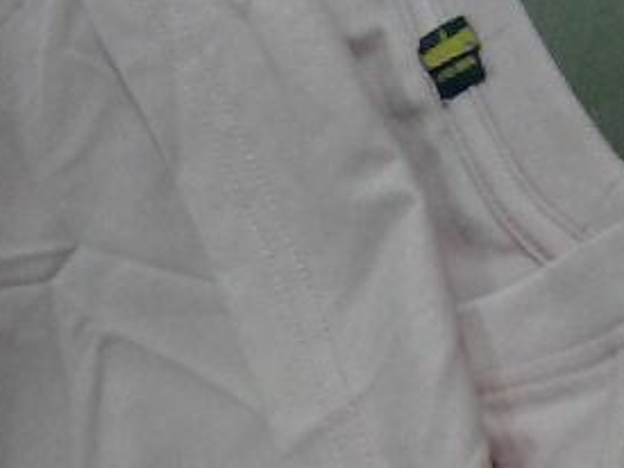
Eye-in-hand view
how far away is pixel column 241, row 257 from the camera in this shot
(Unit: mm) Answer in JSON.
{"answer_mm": 249}
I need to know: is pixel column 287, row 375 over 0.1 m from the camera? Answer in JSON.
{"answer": true}
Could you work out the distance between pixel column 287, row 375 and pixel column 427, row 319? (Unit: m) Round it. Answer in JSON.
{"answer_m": 0.04}
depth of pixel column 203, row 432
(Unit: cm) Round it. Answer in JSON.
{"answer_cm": 25}
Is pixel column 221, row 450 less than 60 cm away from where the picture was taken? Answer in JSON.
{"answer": true}
